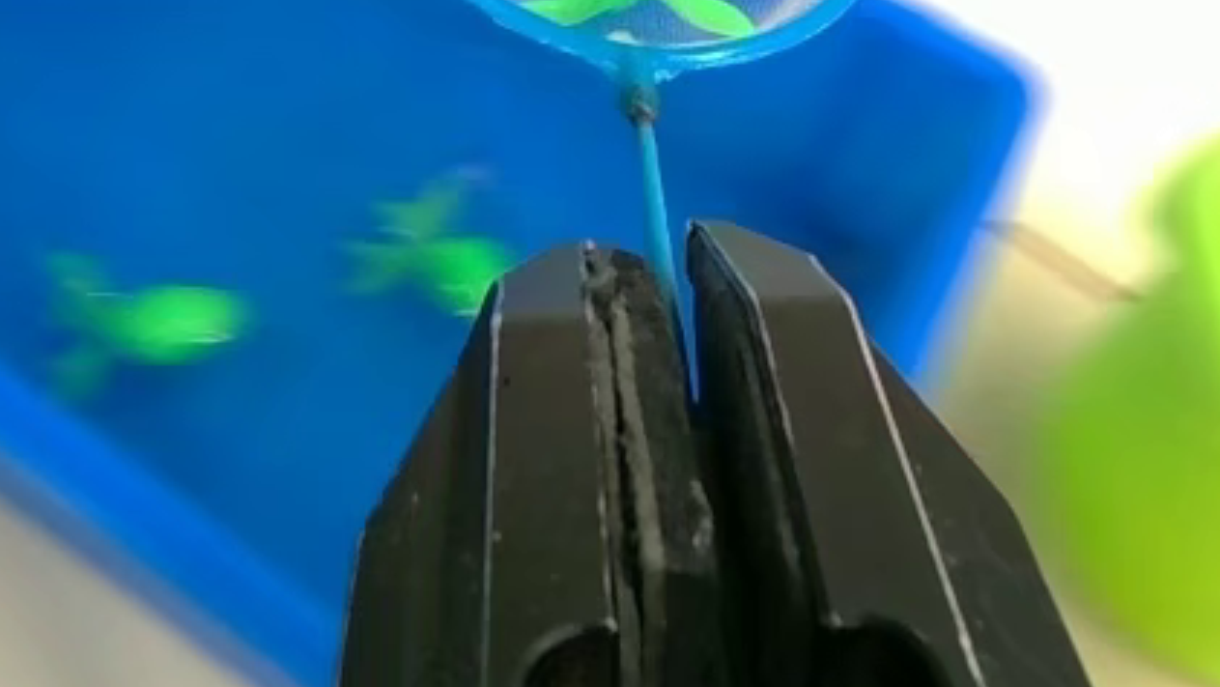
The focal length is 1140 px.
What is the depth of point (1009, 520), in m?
0.06
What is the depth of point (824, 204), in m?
0.27
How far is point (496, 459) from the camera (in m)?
0.06
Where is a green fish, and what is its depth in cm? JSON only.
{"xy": [169, 326], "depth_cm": 21.9}
